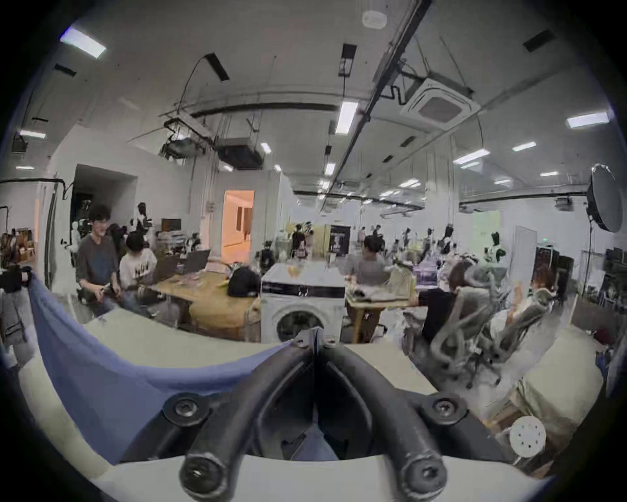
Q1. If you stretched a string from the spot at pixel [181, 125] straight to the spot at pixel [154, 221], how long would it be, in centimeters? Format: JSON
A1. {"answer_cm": 261.1}

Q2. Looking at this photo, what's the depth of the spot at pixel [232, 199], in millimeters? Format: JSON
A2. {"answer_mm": 5329}

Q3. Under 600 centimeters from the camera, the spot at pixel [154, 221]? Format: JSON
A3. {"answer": true}

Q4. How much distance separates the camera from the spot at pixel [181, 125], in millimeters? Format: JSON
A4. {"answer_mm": 3195}

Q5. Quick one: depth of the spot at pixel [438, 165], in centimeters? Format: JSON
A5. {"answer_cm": 448.7}

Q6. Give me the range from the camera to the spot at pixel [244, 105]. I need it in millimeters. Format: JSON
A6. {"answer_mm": 2912}

